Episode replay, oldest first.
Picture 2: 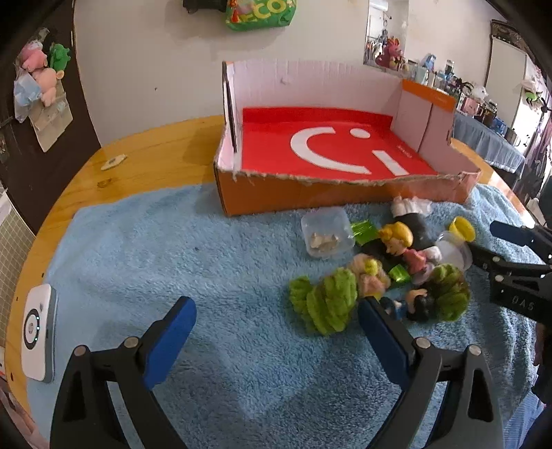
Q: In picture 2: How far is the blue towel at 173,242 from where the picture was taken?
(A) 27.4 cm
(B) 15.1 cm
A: B
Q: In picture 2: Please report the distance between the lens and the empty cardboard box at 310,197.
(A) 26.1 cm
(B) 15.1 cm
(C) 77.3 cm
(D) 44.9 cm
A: B
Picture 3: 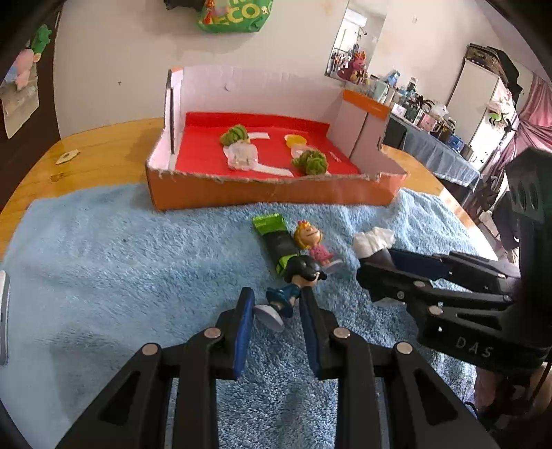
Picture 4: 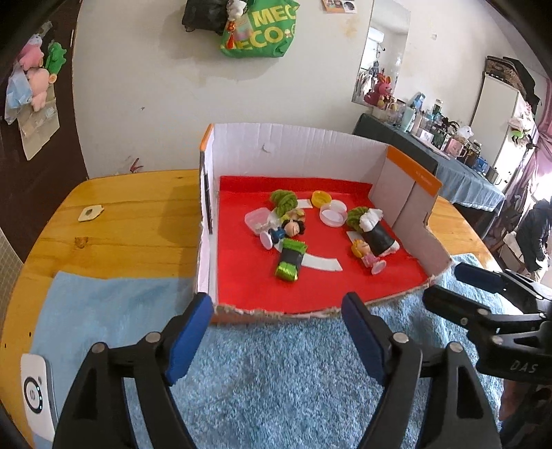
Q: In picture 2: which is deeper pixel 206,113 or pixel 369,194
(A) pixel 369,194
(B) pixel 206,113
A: B
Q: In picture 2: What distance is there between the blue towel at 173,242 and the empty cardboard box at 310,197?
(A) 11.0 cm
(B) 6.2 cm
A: A
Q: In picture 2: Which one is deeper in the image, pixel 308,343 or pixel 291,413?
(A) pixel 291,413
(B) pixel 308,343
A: B
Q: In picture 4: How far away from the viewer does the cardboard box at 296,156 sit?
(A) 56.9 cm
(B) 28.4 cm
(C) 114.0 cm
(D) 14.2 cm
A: B
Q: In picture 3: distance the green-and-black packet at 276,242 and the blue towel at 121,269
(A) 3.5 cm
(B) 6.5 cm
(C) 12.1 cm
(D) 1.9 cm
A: C
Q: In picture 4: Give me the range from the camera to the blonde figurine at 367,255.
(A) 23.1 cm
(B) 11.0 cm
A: A
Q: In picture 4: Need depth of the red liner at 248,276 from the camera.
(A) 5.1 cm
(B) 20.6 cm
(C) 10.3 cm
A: B
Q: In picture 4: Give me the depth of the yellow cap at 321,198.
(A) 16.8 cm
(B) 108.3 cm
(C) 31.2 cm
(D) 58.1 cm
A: C
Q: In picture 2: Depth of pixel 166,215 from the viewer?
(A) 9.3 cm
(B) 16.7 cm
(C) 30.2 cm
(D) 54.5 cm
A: B
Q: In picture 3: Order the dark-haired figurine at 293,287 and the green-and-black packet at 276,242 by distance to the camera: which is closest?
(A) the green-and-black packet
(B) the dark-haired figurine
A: B
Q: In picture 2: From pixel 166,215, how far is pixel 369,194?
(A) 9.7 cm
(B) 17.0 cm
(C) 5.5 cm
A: B
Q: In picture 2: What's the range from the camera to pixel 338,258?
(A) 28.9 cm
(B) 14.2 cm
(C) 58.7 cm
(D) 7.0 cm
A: B
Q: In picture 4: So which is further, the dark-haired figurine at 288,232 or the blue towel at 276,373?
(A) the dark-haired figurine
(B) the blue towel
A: A
